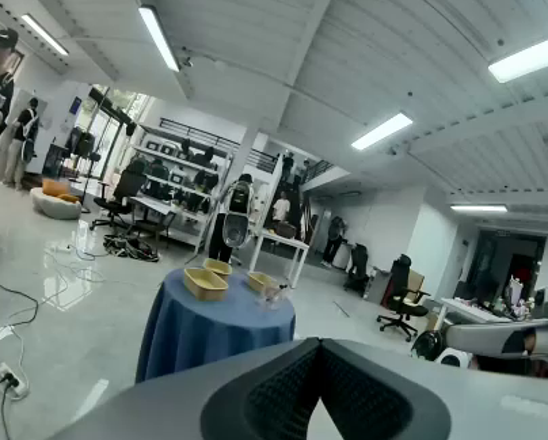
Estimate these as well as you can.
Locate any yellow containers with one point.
column 206, row 280

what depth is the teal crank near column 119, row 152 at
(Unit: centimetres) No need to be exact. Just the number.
No teal crank in view

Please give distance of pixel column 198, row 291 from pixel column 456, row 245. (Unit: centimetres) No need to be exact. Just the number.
552

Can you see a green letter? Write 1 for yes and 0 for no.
0

